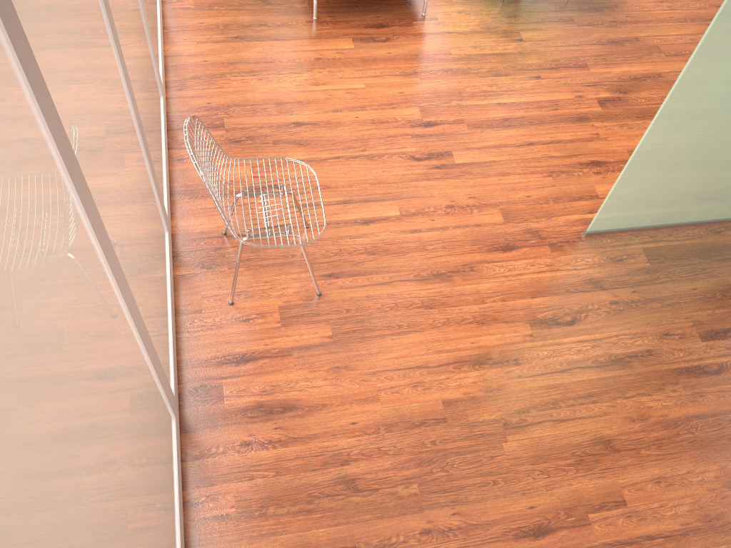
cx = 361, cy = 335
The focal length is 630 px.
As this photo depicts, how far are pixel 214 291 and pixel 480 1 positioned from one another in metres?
3.13

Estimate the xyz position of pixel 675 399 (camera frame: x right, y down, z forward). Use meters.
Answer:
(1.53, 0.32, 3.07)

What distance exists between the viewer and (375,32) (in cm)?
435

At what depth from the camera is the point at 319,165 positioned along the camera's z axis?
12.0ft

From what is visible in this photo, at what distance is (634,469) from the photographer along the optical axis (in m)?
2.87

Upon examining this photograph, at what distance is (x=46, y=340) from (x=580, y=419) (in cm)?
245

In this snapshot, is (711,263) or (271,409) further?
(711,263)

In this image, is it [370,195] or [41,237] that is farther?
[370,195]

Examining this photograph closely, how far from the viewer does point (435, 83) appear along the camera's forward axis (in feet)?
13.5

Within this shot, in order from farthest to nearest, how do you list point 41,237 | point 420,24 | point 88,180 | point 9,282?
point 420,24
point 88,180
point 41,237
point 9,282

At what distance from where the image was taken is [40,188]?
1.26 m

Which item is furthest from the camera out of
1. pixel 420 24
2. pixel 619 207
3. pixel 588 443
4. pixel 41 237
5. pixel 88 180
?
pixel 420 24

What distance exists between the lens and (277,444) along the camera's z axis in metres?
2.79

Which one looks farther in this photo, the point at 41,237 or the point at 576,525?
the point at 576,525

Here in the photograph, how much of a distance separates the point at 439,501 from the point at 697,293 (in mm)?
1893

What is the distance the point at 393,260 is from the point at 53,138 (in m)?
2.16

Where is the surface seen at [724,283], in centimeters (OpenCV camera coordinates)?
(200, -28, 347)

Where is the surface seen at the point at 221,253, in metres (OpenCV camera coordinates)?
(-0.73, -0.43, 3.29)

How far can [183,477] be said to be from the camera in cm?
268

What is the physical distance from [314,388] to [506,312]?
1.08 m

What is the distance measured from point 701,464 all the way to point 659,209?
1411 mm

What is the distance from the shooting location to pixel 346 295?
10.6ft

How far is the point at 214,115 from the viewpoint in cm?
381
